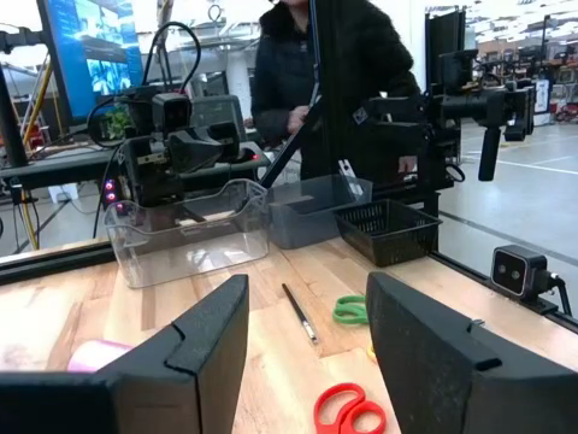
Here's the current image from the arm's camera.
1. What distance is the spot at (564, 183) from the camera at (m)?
about 3.312 meters
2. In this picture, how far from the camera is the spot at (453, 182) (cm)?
about 91.7 centimeters
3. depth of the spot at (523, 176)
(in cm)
about 362.8 centimeters
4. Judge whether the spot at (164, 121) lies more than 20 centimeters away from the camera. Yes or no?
yes
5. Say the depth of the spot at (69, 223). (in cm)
about 320.7 centimeters
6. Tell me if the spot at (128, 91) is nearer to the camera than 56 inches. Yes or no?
yes
